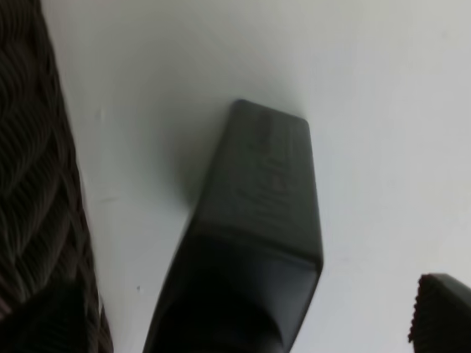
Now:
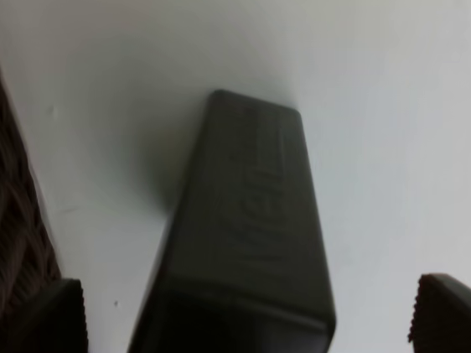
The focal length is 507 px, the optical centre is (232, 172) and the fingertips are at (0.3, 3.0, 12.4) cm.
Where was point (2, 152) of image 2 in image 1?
[58, 142]
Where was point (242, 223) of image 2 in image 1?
[255, 192]
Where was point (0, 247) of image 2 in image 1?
[52, 218]
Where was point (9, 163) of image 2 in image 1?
[62, 153]
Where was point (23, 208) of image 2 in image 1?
[69, 193]
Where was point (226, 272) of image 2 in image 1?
[242, 221]
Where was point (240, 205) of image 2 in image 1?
[255, 180]
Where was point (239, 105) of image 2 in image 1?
[256, 110]
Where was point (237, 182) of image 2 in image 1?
[253, 164]
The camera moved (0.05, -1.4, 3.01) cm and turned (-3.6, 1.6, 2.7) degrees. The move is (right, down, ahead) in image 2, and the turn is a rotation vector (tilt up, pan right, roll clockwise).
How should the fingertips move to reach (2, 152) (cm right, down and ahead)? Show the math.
In image 1: (58, 142)
Lens distortion: small
With the camera's turn undone = (58, 142) rotated by (3.6, -1.6, -2.7) degrees = (39, 118)
Shift in x = 39 − 2 = 37 px
Pixels from centre = 39 − 232 = -193 px
Depth = (focal length × move right − pixels from centre × move ahead) ÷ shift = (507 × 0.05 − (-193) × 3.01) ÷ 37 = (25.35 − (-580.93)) ÷ 37 = 606.28 ÷ 37 = 16.4 cm
Right of the camera = (x − centre x) × depth ÷ focal length = (2 − 232) × 16.4 ÷ 507 = -7.4 cm
Down from the camera = (y − centre y) × depth ÷ focal length = (152 − 172) × 16.4 ÷ 507 = -0.6 cm
Offset = (right, down, depth) − fingertips = (-7.4, -0.6, 16.4) − (0.3, 3.0, 12.4) = (-7.7, -3.6, 4.0) cm
Would the fingertips close on that exact spot? no
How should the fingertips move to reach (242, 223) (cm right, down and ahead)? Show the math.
In image 1: (255, 192)
Lens distortion: small
With the camera's turn undone = (255, 192) rotated by (3.6, -1.6, -2.7) degrees = (241, 159)
Shift in y = 159 − 223 = -64 px
Pixels from centre = 159 − 172 = -13 px
Depth = (focal length × move down − pixels from centre × move ahead) ÷ shift = (507 × (-1.4) − (-13) × 3.01) ÷ (-64) = (-709.8 − (-39.13)) ÷ (-64) = -670.67 ÷ (-64) = 10.5 cm
Right of the camera = (x − centre x) × depth ÷ focal length = (242 − 232) × 10.5 ÷ 507 = 0.2 cm
Down from the camera = (y − centre y) × depth ÷ focal length = (223 − 172) × 10.5 ÷ 507 = 1.1 cm
Offset = (right, down, depth) − fingertips = (0.2, 1.1, 10.5) − (0.3, 3.0, 12.4) = (-0.1, -1.9, -1.9) cm
Would the fingertips close on that exact spot? no
